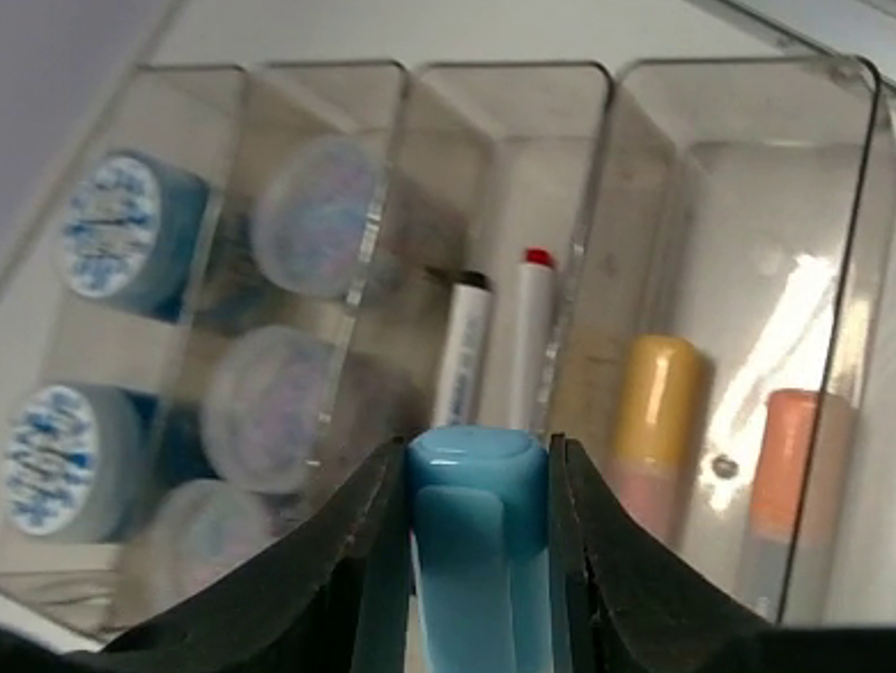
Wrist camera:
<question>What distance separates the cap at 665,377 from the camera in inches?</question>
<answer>11.4</answer>
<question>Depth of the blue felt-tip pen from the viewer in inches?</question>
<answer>5.3</answer>
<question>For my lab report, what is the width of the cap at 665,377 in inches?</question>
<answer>1.0</answer>
